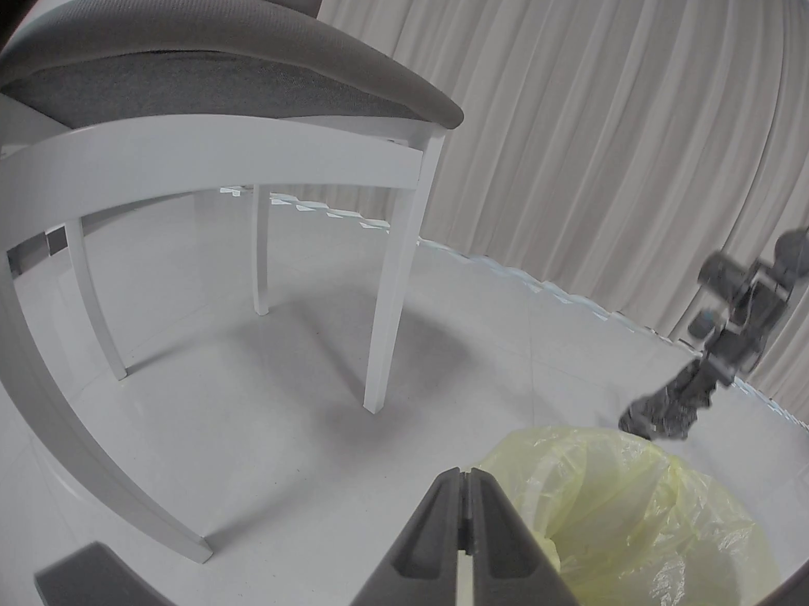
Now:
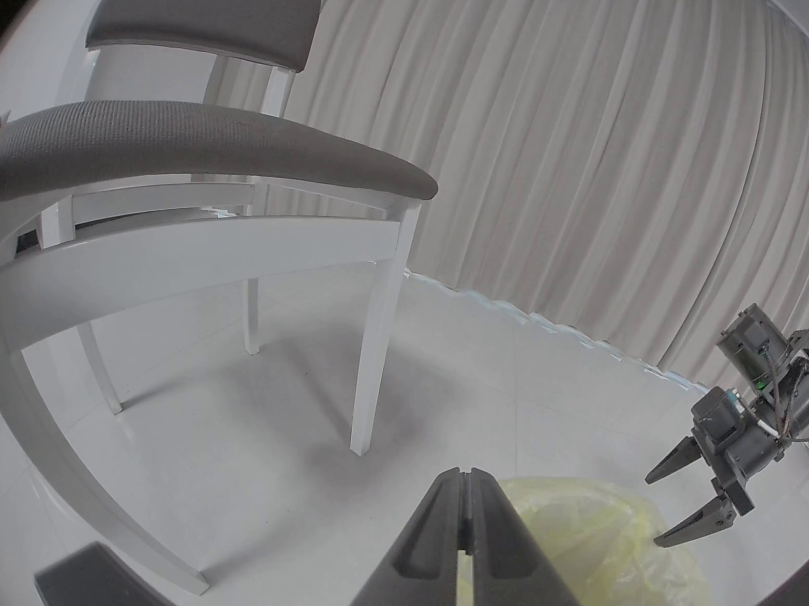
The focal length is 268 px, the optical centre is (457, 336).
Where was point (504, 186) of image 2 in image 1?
[518, 149]
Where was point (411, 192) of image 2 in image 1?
[435, 118]
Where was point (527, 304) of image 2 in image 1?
[540, 271]
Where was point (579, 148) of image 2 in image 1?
[595, 112]
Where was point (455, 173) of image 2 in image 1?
[467, 134]
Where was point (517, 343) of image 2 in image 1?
[531, 309]
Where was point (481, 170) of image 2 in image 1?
[494, 133]
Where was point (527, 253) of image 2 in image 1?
[542, 219]
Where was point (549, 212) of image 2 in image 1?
[564, 176]
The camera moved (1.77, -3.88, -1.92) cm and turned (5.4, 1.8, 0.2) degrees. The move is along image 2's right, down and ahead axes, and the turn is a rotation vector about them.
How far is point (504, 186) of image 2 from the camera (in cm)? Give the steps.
Match in image 1: (518, 149)
Lens distortion: too large to triangulate
Depth by eye: about 114.7 cm
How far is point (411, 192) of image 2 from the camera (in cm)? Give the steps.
Match in image 1: (435, 118)
Lens distortion: too large to triangulate
Depth by eye: about 22.0 cm
